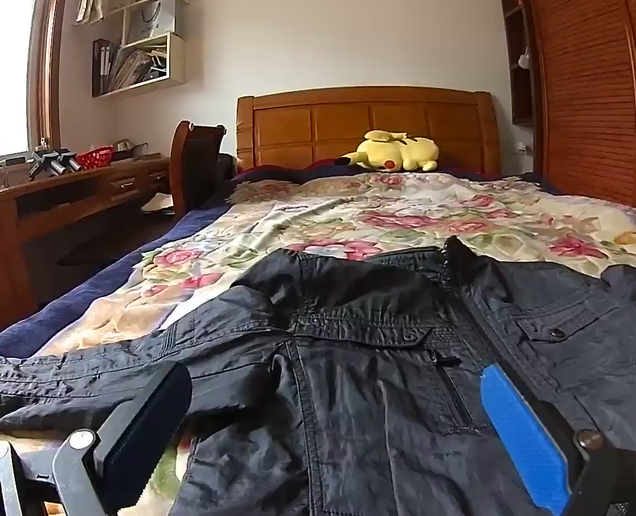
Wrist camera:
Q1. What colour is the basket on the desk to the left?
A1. Red

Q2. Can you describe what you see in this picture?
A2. A dark jacket is spread out on a bed with a floral cover, with a yellow plush toy by the wooden headboard and a desk off to the left.

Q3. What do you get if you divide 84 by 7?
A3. 84 divided by 7 is 12.

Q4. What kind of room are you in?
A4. I'm in a bedroom.

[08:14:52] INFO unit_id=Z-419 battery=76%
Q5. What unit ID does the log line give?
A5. Z-419

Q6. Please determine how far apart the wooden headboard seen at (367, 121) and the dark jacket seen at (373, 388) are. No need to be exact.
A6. About 171 cm

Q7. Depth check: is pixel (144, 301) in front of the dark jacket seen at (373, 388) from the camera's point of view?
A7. No

